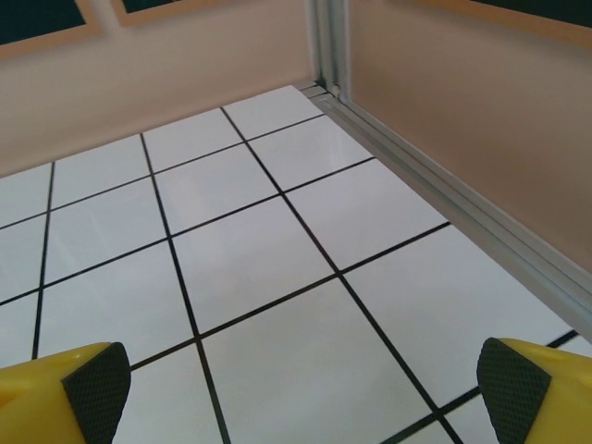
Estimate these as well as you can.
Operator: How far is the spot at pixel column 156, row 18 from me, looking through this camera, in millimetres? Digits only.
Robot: 399
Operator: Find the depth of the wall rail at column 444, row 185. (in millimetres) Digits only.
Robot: 308
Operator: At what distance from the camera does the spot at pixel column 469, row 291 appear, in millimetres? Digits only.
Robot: 226
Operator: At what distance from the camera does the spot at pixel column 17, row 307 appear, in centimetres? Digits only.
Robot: 26.4
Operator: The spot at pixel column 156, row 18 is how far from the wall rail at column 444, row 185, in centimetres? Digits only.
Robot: 35.2
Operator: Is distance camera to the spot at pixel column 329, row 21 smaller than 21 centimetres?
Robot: no
